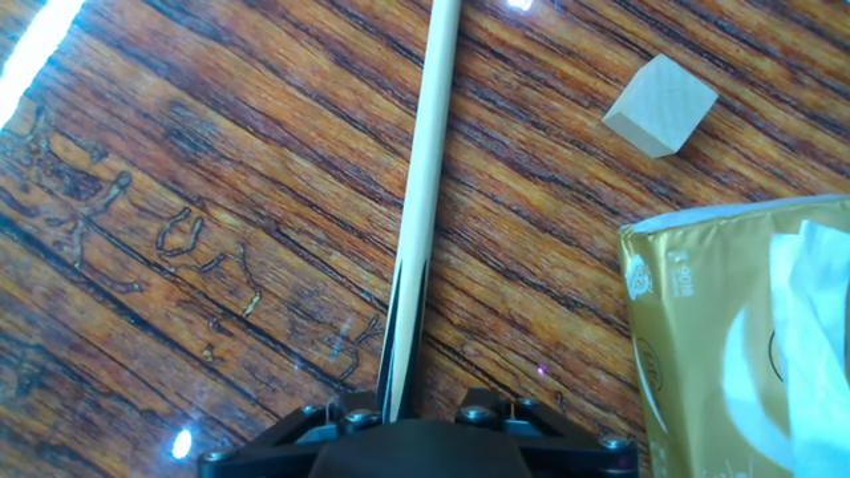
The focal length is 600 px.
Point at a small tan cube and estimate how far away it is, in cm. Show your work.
Pixel: (656, 113)
Endpoints: (633, 145), (686, 72)
Size in the image = √((686 - 633)² + (145 - 72)²) = 90 px
Real size ≈ 3.7 cm
Distance = focal length · real size / size in the image = 600 · 3.7 / 90 = 24.7 cm
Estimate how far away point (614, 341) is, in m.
0.286
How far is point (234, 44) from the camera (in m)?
0.285
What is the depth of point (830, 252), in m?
0.223
